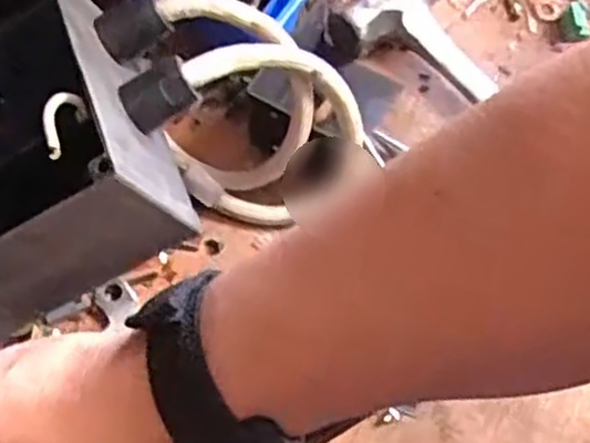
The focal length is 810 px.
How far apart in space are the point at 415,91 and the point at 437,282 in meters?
0.341

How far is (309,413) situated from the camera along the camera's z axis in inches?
9.61

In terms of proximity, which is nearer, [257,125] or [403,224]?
[403,224]

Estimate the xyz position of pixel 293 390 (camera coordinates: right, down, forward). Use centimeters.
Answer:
(0.0, 4.9, 23.9)

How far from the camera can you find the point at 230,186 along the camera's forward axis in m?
0.488

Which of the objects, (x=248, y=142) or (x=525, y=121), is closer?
(x=525, y=121)

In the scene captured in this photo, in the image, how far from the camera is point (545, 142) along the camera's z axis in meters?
0.204

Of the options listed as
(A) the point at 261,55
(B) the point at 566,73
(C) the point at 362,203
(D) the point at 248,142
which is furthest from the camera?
(D) the point at 248,142

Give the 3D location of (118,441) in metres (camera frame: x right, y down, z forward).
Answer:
(-0.058, 0.072, 0.263)

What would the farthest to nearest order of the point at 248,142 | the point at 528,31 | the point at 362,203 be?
the point at 528,31, the point at 248,142, the point at 362,203

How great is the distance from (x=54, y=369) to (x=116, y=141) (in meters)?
0.108

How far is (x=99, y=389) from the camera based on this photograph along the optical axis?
0.265 meters

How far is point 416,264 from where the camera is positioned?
8.69 inches

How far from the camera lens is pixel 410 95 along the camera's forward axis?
0.542m

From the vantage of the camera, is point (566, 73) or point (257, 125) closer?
point (566, 73)

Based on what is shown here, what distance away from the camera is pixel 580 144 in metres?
0.199

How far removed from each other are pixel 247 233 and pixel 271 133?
0.071 m

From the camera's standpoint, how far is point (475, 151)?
0.705 ft

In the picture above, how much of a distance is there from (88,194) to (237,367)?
120 millimetres

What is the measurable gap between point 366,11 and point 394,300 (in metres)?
0.347

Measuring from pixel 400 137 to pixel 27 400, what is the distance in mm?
330

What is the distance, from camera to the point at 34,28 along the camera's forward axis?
0.392 m

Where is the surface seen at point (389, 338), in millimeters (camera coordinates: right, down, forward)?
(26, 32, 227)
